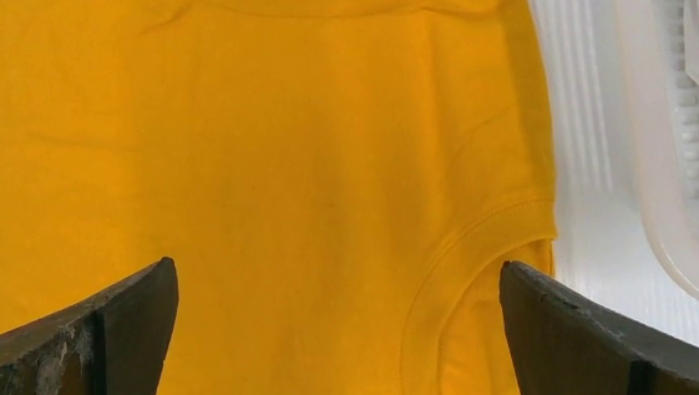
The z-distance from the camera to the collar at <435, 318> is 0.279 m.
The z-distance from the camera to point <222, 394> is 0.288 m.
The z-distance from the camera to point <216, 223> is 0.299 m.
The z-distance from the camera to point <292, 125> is 0.301 m.
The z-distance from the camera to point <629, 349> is 0.086 m.
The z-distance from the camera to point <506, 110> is 0.288 m.
